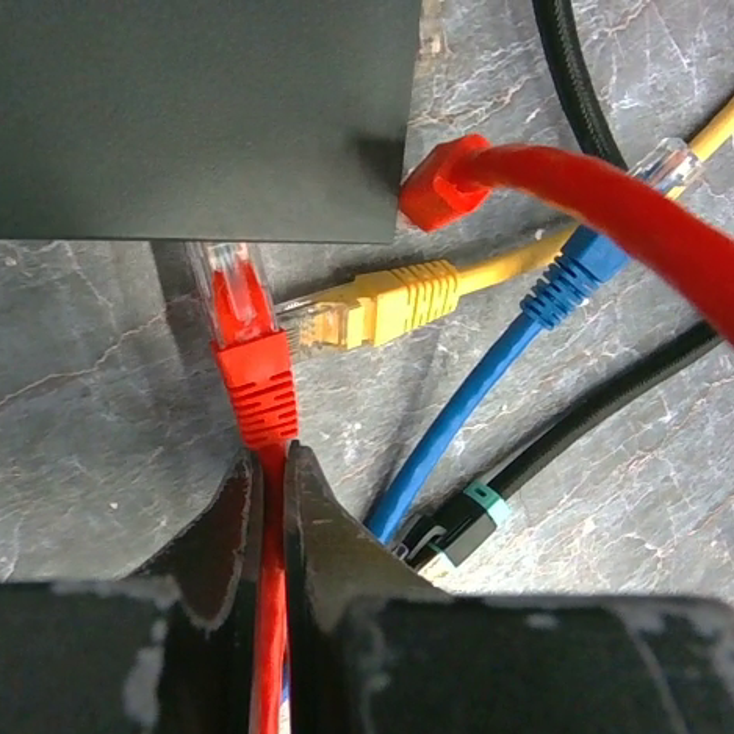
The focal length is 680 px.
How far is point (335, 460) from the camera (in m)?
0.162
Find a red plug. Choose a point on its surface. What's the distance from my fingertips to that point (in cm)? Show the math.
Where the fingertips would meet: at (275, 462), depth ≈ 14.9 cm
Red plug: at (442, 196), depth ≈ 12.2 cm
Ahead = object depth - fingertip depth = 12.2 - 14.9 = -2.7 cm
Right of the fingertips ≈ 3.0 cm
Down from the fingertips ≈ -5.1 cm
Distance = sqrt(ahead^2 + right^2 + down^2) = sqrt((-2.7)^2 + 3.0^2 + (-5.1)^2) = 6.5 cm
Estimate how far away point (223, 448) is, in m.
0.149
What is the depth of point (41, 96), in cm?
10.8
